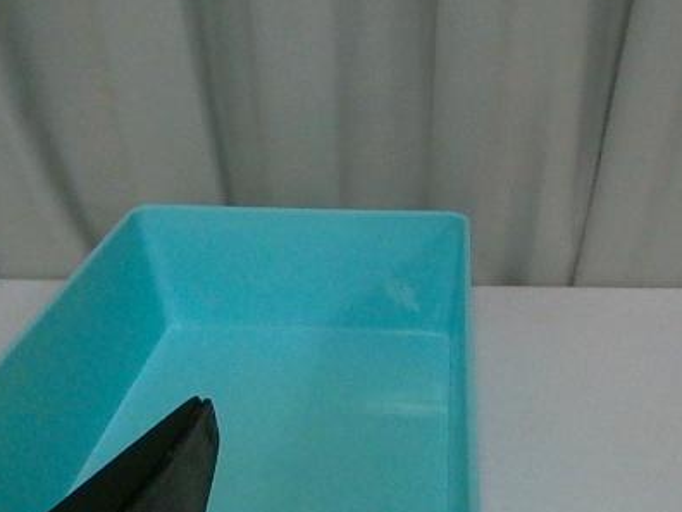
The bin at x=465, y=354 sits 255 mm from the gripper's fingertips.
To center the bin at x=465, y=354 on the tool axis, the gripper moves 14 mm right and 151 mm down.
